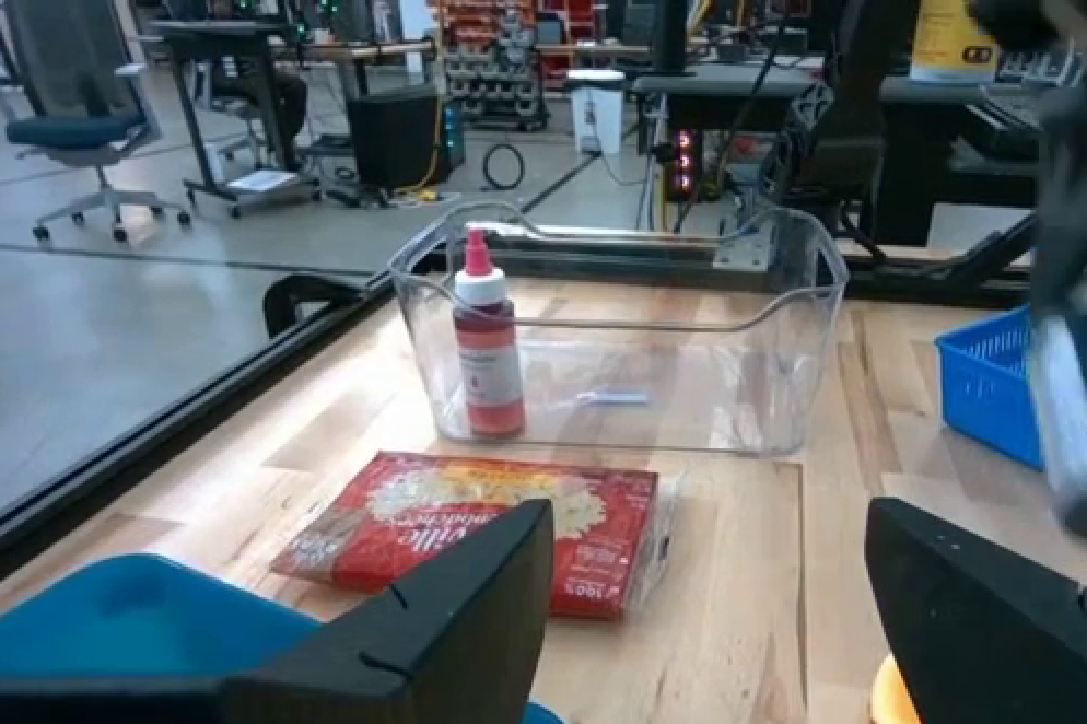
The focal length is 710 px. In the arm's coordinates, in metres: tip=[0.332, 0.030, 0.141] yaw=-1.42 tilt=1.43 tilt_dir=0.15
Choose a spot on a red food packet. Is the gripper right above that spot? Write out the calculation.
Red food packet: at (418, 499)
Spot straight below the gripper: below the image
Error right in the image ≈ -0.123 m
Error up in the image ≈ 0.190 m
Image right, in the arm's axes = (cos(yaw), sin(yaw)) = (cos(-1.42), sin(-1.42)) = (0.150, -0.989)
Image up, in the arm's axes = (-sin(yaw), cos(yaw)) = (0.989, 0.150)
Move = error right × image right + error up × image up = -0.123 × (0.150, -0.989) + 0.190 × (0.989, 0.150) = (0.169, 0.150) m
New position = tip + move = (0.332, 0.030) + (0.169, 0.150) = (0.501, 0.180) m
Length of the move = √(0.169² + 0.150²) = 0.226 m
Lined up (within 0.02 m)? 0.226 ≥ 0.02, so no
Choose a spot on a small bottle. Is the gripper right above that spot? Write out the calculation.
Small bottle: at (493, 379)
Spot straight below the gripper: below the image
Error right in the image ≈ -0.099 m
Error up in the image ≈ 0.264 m
Image right, in the arm's axes = (cos(yaw), sin(yaw)) = (cos(-1.42), sin(-1.42)) = (0.150, -0.989)
Image up, in the arm's axes = (-sin(yaw), cos(yaw)) = (0.989, 0.150)
Move = error right × image right + error up × image up = -0.099 × (0.150, -0.989) + 0.264 × (0.989, 0.150) = (0.246, 0.138) m
New position = tip + move = (0.332, 0.030) + (0.246, 0.138) = (0.578, 0.168) m
Length of the move = √(0.246² + 0.138²) = 0.282 m
Lined up (within 0.02 m)? 0.282 ≥ 0.02, so no
